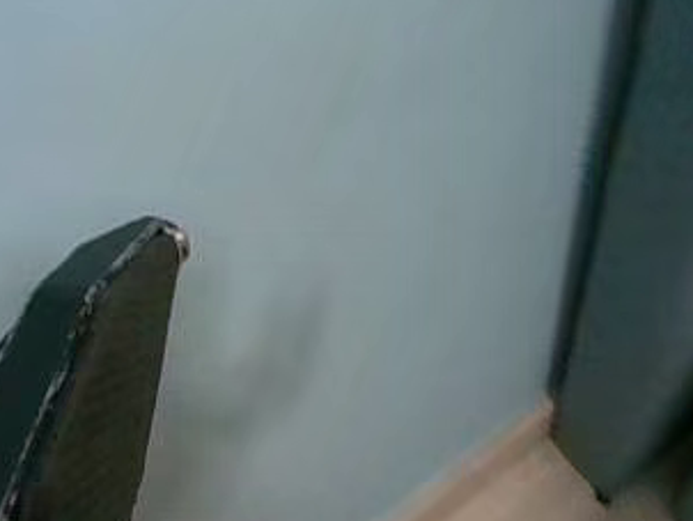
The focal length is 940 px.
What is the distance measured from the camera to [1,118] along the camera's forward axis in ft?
0.866

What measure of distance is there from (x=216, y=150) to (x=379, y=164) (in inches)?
3.72

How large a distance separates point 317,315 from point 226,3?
214mm

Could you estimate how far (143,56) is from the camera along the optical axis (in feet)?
0.915

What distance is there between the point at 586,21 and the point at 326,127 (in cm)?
14.7

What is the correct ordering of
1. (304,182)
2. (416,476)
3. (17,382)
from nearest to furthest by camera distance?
(17,382) < (304,182) < (416,476)

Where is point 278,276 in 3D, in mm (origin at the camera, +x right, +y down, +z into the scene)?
(-30, 6, 420)

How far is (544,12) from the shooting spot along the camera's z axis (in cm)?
39.6

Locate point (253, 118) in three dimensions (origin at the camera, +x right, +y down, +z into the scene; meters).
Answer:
(-0.033, -0.051, 0.330)

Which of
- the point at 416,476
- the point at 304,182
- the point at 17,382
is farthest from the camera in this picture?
the point at 416,476

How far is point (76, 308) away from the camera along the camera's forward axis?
8.6cm

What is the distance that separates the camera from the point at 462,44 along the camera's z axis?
377mm

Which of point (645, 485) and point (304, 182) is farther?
point (645, 485)

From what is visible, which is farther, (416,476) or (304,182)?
(416,476)

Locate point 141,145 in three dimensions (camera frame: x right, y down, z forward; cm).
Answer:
(-6.6, -3.8, 30.5)

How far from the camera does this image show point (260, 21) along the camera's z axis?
298mm

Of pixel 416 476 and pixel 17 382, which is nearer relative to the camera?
pixel 17 382

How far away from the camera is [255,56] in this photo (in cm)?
30.9

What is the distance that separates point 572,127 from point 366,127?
16.0 cm

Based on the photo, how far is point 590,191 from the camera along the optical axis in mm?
549

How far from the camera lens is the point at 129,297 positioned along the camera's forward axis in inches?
3.74

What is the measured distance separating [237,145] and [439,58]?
9.6 centimetres

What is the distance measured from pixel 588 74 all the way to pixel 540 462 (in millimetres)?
493
